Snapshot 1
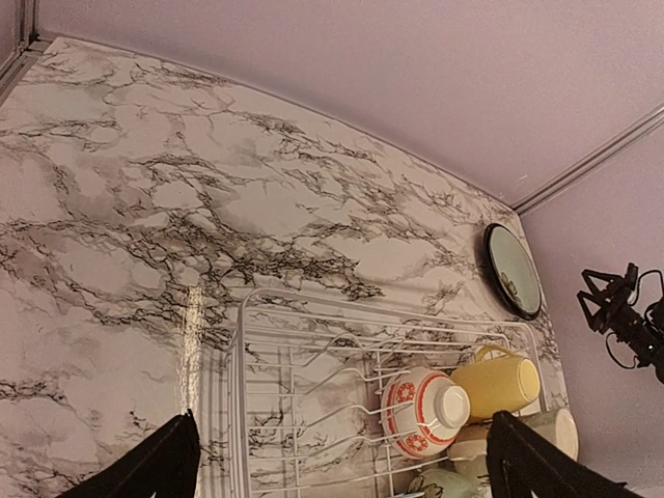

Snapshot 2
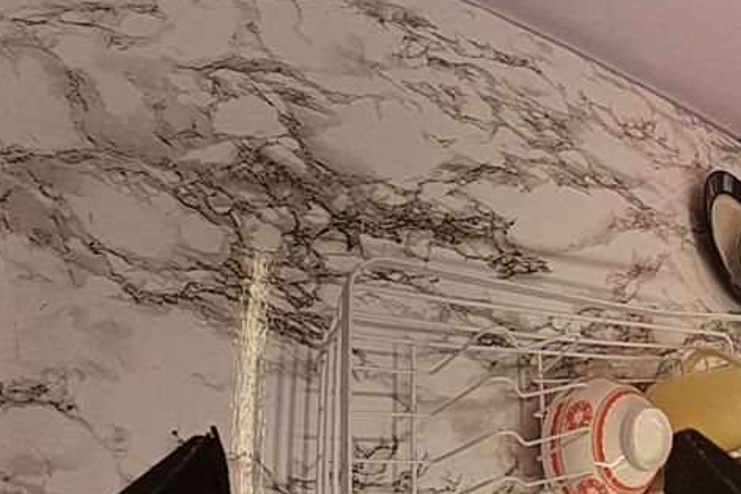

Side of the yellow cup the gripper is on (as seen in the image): left
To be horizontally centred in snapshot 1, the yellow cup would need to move left.
